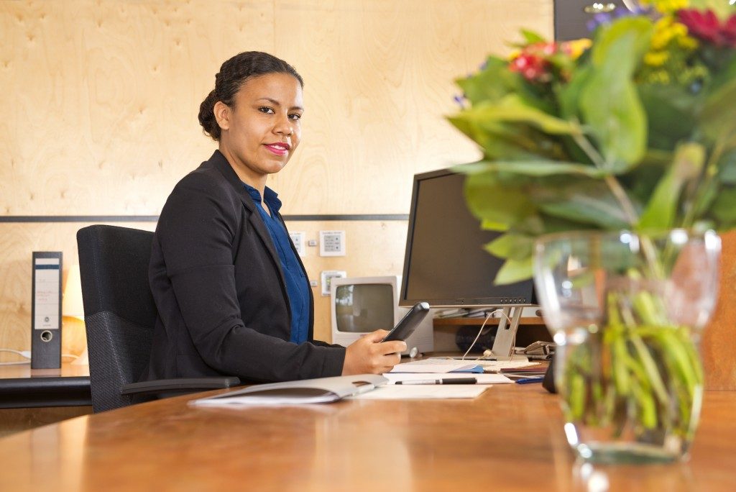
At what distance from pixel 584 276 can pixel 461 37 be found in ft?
10.3

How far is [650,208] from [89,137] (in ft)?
10.2

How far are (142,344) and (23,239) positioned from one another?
1.70m

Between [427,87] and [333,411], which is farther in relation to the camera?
[427,87]

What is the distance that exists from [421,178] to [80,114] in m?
1.67

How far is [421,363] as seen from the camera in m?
1.99

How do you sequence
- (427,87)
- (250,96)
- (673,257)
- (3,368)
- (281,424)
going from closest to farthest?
1. (673,257)
2. (281,424)
3. (250,96)
4. (3,368)
5. (427,87)

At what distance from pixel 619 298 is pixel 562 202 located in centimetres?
9

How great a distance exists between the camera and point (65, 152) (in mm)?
3320

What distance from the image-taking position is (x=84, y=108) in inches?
132

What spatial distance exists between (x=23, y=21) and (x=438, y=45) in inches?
67.5

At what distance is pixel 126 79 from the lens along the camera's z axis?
3.38m

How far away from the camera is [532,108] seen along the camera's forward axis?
603 mm

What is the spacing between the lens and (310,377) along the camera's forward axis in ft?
5.17

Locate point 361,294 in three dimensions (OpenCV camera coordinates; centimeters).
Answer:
(-2, 18, 299)

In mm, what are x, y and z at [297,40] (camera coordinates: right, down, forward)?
(-299, -875, 3498)

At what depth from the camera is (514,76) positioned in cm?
62

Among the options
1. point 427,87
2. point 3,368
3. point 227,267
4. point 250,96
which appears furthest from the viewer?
point 427,87

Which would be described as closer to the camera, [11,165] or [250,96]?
[250,96]

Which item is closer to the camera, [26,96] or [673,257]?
[673,257]

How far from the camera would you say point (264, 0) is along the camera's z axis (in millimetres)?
3477

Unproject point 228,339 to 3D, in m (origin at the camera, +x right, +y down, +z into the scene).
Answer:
(-0.28, 0.19, 1.65)

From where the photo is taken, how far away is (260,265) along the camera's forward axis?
6.09ft
